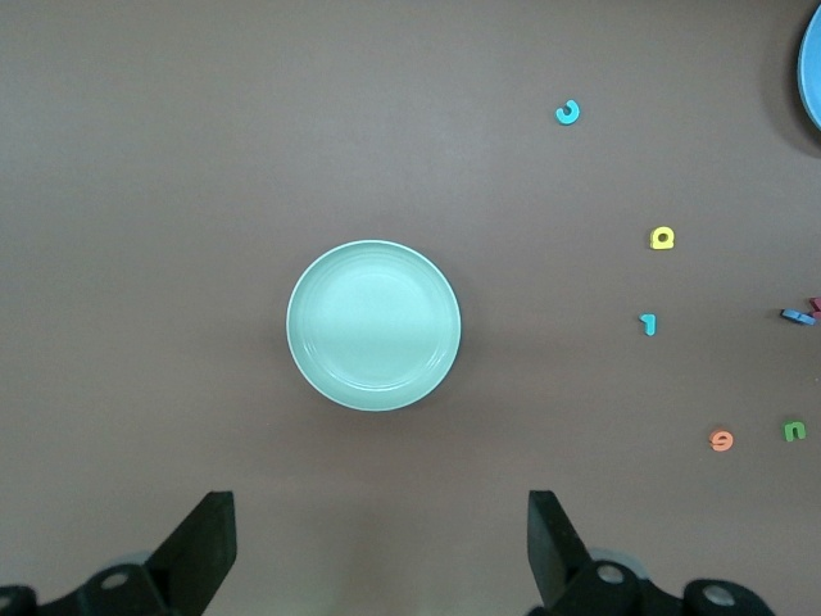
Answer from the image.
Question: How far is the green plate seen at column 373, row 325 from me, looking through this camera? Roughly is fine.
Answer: 0.58 m

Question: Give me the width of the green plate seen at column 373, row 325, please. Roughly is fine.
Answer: 0.20 m

